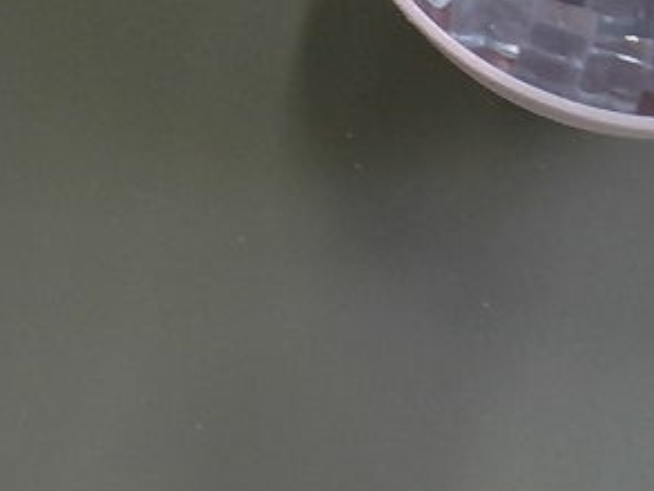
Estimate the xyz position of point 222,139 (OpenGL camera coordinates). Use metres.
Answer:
(-0.038, 0.039, -0.381)

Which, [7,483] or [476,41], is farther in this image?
[7,483]

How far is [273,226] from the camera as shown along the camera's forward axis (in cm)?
37.3

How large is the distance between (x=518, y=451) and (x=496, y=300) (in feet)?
0.174

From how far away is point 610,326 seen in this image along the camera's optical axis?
1.156 feet

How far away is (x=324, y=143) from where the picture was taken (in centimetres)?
37.5

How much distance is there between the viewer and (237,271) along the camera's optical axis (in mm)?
373

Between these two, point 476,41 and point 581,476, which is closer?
point 476,41

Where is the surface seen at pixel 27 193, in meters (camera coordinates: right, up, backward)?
(-0.110, 0.019, -0.387)

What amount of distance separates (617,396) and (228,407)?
5.34 inches

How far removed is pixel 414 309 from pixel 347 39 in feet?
0.335

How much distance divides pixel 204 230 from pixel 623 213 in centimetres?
15.0

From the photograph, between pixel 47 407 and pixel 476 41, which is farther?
pixel 47 407

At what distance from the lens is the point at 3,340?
0.381 m

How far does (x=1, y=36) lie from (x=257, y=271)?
134 mm

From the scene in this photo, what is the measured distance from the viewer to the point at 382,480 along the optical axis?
1.166ft

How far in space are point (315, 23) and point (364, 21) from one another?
1.8cm

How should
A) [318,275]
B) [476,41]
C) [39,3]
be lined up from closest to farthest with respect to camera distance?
[476,41], [318,275], [39,3]

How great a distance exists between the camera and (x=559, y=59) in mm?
316

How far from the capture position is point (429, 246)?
365mm

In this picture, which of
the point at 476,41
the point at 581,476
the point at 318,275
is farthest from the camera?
the point at 318,275

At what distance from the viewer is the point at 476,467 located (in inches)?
13.84

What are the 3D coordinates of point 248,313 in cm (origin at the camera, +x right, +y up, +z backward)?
(-2.8, -2.4, -37.0)
